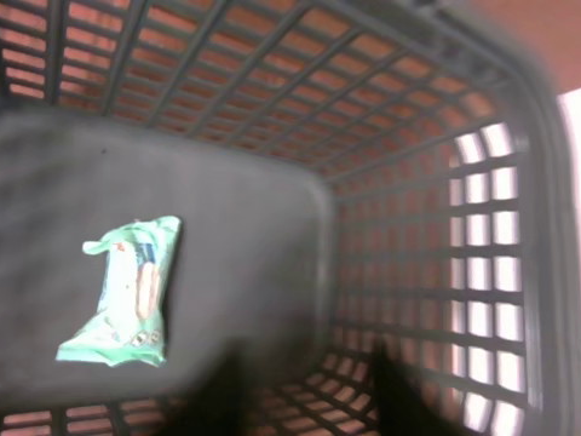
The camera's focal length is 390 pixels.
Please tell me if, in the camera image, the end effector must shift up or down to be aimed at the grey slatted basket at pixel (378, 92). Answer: up
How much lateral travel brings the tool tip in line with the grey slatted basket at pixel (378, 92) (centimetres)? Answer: right by 5.3
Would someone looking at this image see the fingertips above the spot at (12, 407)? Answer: yes
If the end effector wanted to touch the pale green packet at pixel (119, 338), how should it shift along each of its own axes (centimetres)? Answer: left by 14.3, down by 14.2, forward by 15.7
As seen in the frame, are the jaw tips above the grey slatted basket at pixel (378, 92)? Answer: no
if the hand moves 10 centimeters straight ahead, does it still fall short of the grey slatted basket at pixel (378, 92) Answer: yes
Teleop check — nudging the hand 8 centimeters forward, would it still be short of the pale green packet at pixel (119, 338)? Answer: yes
